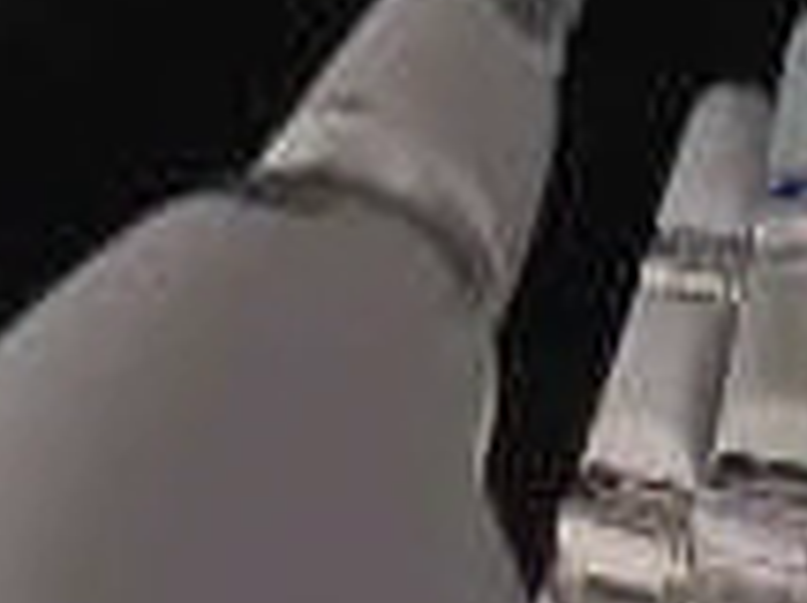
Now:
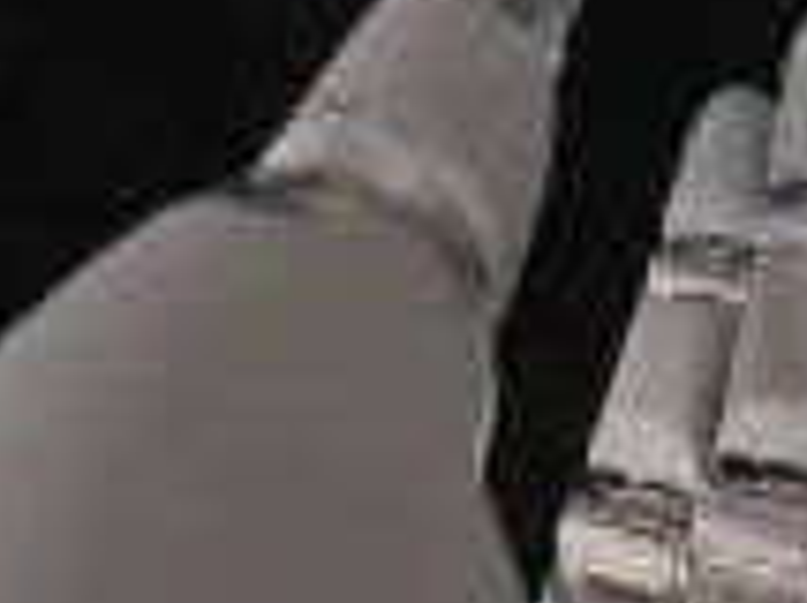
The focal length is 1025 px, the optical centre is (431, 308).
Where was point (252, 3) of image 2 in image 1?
out of view
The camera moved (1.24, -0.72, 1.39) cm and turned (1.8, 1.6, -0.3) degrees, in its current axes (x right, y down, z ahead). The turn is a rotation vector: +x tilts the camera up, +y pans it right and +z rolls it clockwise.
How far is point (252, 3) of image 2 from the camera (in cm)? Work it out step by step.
Same point in image 1: out of view, so can't triangulate
Depth ~ 74.7 cm
